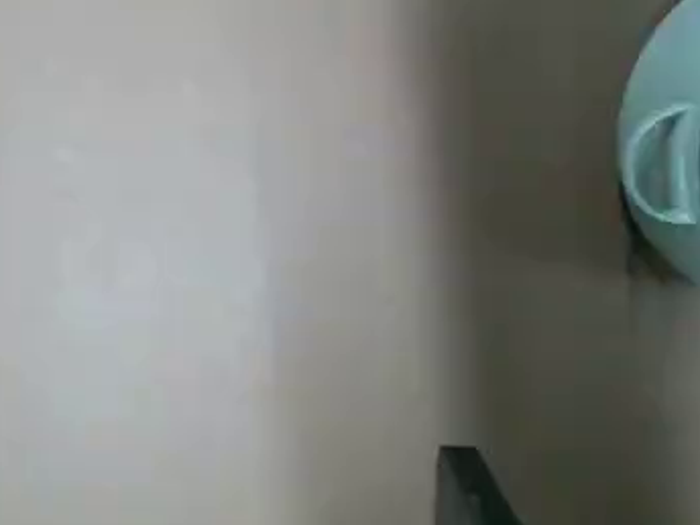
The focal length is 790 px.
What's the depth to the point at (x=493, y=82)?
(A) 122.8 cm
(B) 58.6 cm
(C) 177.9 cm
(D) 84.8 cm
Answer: (B) 58.6 cm
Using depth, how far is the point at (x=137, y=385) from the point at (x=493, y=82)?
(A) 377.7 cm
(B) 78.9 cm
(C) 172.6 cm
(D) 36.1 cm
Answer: (D) 36.1 cm
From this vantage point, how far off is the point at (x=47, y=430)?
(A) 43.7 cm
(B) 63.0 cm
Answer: (B) 63.0 cm
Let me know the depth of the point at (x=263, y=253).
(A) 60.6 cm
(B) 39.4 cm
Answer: (A) 60.6 cm
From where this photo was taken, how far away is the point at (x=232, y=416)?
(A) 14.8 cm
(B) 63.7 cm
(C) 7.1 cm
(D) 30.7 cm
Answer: (B) 63.7 cm
